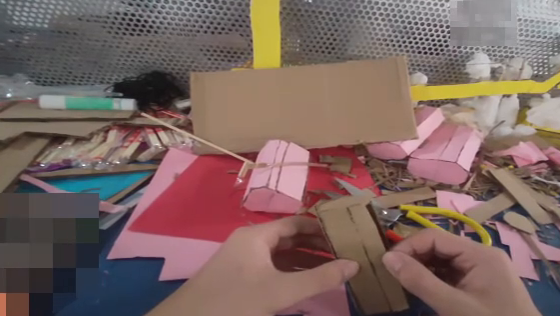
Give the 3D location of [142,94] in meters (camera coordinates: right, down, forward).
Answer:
(-0.229, -0.146, 0.586)

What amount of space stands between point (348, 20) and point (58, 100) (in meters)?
0.46

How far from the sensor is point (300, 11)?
0.46 m

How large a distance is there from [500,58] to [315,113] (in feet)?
1.15

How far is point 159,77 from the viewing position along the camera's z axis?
0.58 m

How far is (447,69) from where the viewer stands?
0.50 meters

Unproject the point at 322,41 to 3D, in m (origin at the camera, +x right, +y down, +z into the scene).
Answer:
(0.069, -0.252, 0.490)

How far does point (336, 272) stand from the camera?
22.8 cm

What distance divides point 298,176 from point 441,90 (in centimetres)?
32.8

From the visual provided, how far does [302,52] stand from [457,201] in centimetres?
38.7

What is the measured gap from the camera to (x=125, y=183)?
422 mm

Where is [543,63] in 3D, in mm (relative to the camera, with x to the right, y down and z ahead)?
(460, -218, 460)

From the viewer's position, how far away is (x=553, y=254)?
0.31 m

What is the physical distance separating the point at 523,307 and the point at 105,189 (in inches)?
16.68

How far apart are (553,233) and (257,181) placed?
36.7 centimetres

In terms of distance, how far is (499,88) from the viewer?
1.558ft

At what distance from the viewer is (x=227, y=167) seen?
17.66 inches

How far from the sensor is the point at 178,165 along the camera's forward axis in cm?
44.5
